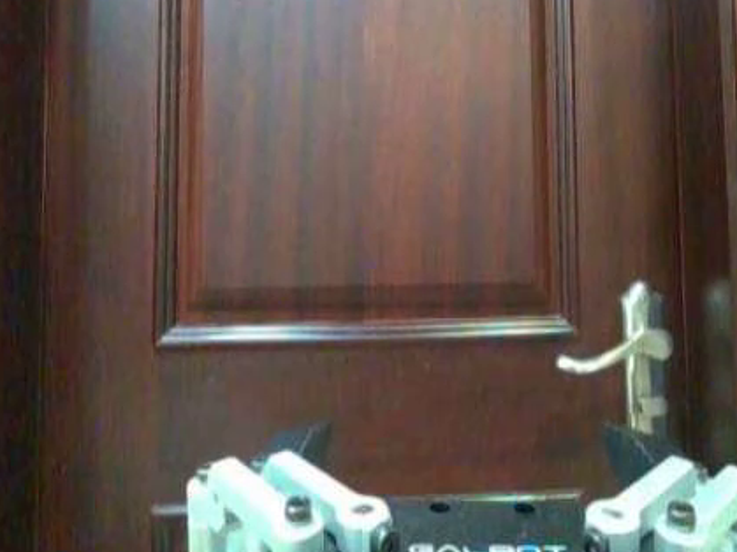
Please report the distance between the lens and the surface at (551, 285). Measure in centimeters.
60.7 cm.
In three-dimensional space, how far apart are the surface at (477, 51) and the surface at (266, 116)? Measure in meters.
I get 0.238 m.
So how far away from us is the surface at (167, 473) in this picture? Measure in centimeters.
I'd say 63.3 cm.
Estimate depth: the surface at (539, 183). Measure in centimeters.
That's 61.1 cm.
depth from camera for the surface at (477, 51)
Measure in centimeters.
62.2 cm.
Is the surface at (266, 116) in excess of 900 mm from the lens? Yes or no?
No.
